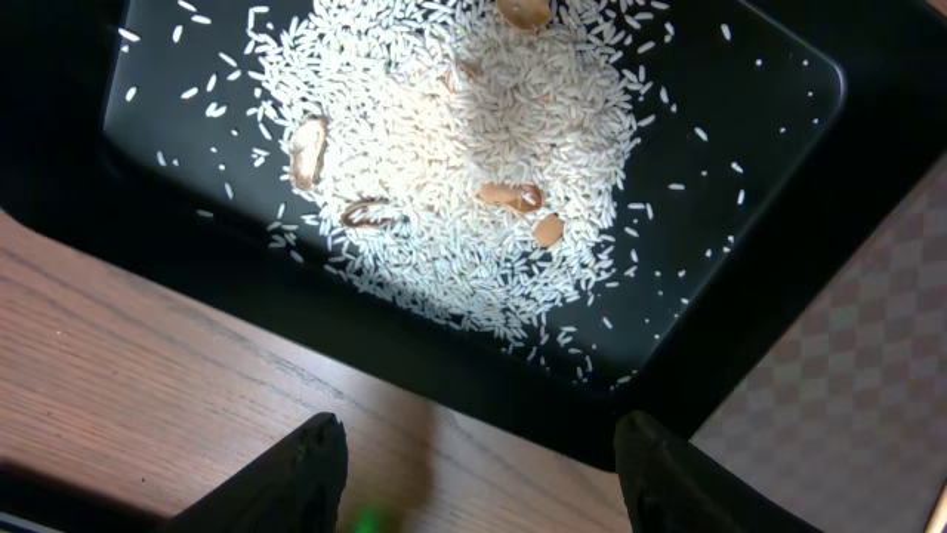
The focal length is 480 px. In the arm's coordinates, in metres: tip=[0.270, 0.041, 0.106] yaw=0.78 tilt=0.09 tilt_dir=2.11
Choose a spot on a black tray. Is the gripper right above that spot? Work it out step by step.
Black tray: at (83, 191)
Spot straight below the gripper: (469, 249)
Gap right in the image ≈ -0.145 m
Gap up in the image ≈ 0.027 m
Image right, in the arm's axes = (cos(yaw), sin(yaw)) = (cos(0.78), sin(0.78)) = (0.711, 0.703)
Image up, in the arm's axes = (-sin(yaw), cos(yaw)) = (-0.703, 0.711)
Move = gap right * image right + gap up * image up = -0.145 * (0.711, 0.703) + 0.027 * (-0.703, 0.711) = (-0.122, -0.083) m
Goal = tip + move = (0.270, 0.041) + (-0.122, -0.083) = (0.148, -0.042) m
Distance to move = sqrt((-0.122)^2 + (-0.083)^2) = 0.148 m
Lined up (within 0.02 m)? 0.148 >= 0.02, so no
